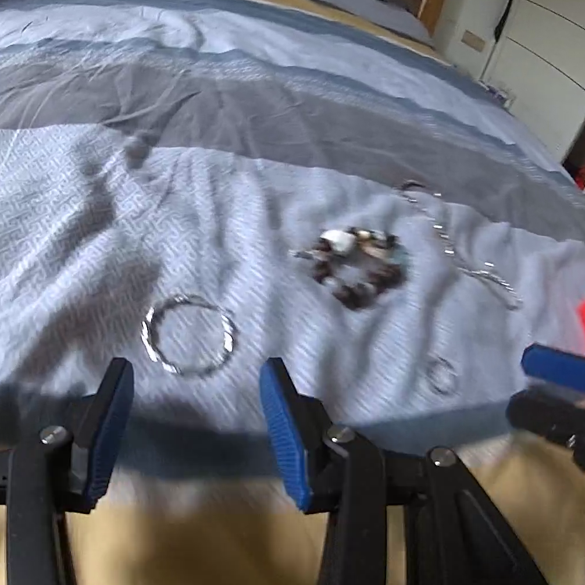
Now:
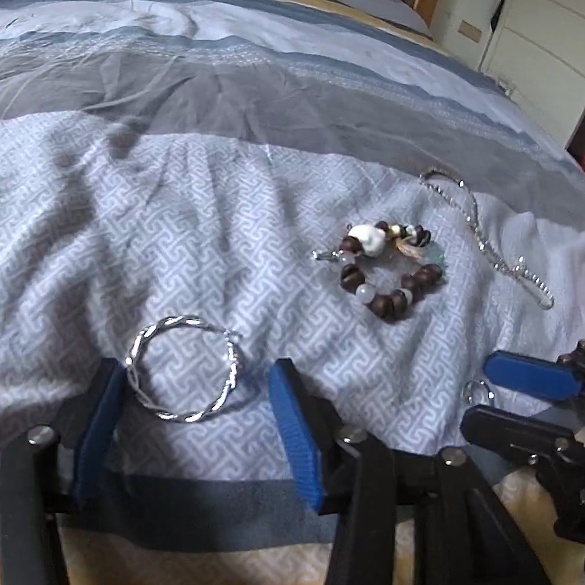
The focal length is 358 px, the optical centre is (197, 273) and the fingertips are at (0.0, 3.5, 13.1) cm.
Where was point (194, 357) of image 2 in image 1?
[195, 326]
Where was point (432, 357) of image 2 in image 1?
[389, 340]
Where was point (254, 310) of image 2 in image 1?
[243, 292]
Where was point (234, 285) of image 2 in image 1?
[226, 274]
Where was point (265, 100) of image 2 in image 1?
[261, 115]
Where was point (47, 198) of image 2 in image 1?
[77, 201]
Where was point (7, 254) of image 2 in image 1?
[45, 243]
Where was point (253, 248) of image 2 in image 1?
[243, 245]
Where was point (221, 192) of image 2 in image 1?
[218, 199]
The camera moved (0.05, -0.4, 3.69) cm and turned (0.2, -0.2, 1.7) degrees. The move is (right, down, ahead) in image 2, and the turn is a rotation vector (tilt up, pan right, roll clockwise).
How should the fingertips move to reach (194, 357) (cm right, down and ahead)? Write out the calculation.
Match in image 1: (195, 326)
Lens distortion: small
With the camera's turn undone = (195, 326) rotated by (-0.2, 0.2, -1.7) degrees = (198, 327)
Parallax in y = 327 - 357 = -30 px
Pixels from centre = 327 - 273 = 54 px
Depth = (focal length * move down - pixels from centre * move ahead) / parallax = (358 * (-0.4) - 54 * 3.69) / (-30) = (-143.2 - 199.26) / (-30) = -342.46 / (-30) = 11.4 cm
Right of the camera = (x - centre x) * depth / focal length = (194 - 197) * 11.4 / 358 = -0.1 cm
Down from the camera = (y - centre y) * depth / focal length = (357 - 273) * 11.4 / 358 = 2.7 cm
Offset = (right, down, depth) - fingertips = (-0.1, 2.7, 11.4) - (0.0, 3.5, 13.1) = (-0.1, -0.8, -1.7) cm
Between the fingers? maybe
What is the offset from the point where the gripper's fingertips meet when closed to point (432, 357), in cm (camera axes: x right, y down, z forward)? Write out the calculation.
Match in image 1: (389, 340)
Lens distortion: too large to triangulate
Estimated depth ≈ 12.3 cm
Right of the camera ≈ 9.8 cm
Down from the camera ≈ 3.5 cm
Offset = (right, down, depth) - fingertips = (9.8, 3.5, 12.3) - (0.0, 3.5, 13.1) = (9.8, 0.0, -0.8) cm
Between the fingers? no
